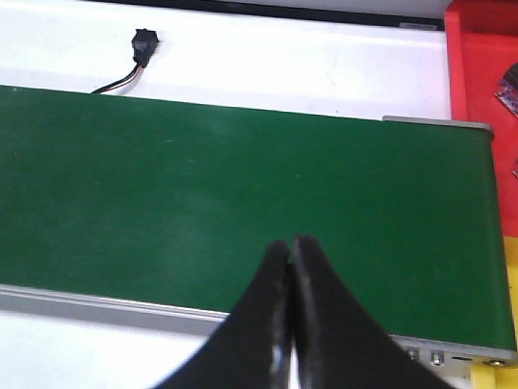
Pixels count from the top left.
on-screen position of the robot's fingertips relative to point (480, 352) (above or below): above
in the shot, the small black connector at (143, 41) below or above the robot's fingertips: above
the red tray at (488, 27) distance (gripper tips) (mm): 429
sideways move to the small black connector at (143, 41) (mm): left 148
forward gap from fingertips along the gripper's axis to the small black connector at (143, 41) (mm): 377
